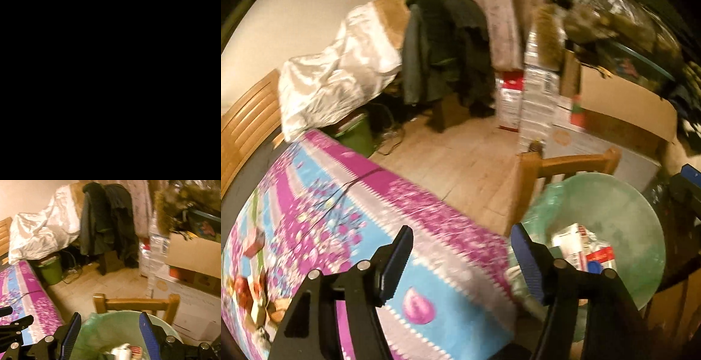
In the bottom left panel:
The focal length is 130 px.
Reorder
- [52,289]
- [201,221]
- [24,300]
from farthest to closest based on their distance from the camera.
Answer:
[52,289], [24,300], [201,221]

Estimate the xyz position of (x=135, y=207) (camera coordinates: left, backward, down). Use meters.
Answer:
(-0.224, -1.031, -0.574)

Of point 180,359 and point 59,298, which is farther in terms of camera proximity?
point 59,298

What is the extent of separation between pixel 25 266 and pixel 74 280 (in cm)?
71.6

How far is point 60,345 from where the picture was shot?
0.071m

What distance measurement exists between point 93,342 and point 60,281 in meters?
1.331

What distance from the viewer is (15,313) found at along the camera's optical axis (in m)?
0.347

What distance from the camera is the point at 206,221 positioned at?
338mm

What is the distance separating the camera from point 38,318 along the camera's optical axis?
325mm

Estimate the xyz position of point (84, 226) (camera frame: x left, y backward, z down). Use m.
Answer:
(0.242, -1.114, -0.416)

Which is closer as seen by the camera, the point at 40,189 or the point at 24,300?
the point at 24,300

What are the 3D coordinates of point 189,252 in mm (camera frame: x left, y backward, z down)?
(-299, -406, -75)

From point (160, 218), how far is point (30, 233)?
4.345 ft

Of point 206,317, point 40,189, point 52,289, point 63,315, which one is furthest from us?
point 40,189

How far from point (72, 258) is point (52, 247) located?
0.354 metres

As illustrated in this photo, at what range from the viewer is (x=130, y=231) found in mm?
1158

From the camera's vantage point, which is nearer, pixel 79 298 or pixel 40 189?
pixel 79 298

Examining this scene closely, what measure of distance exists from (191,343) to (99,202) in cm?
130.2

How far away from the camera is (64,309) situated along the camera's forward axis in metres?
1.060

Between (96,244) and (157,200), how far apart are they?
703 millimetres

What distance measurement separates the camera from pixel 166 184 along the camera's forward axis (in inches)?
34.79

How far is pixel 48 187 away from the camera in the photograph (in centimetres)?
160.9

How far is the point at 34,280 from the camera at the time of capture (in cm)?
57.3
